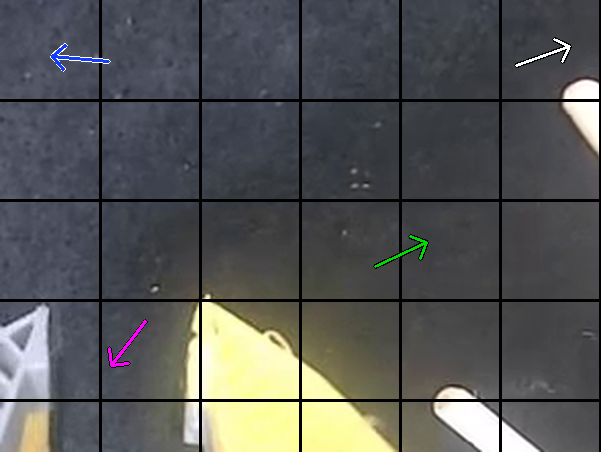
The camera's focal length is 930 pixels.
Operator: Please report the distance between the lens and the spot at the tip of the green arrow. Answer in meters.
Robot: Estimated at 0.139 m.
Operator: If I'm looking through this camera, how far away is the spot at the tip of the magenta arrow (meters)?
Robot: Estimated at 0.136 m.
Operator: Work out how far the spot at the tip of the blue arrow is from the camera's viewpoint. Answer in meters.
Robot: Roughly 0.123 m from the viewpoint.
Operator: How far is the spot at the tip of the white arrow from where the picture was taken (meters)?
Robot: That's 0.136 m.
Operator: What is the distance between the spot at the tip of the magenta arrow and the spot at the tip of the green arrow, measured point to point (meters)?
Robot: approx 0.049 m
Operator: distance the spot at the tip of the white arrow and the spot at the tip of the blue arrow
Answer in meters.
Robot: ~0.072 m
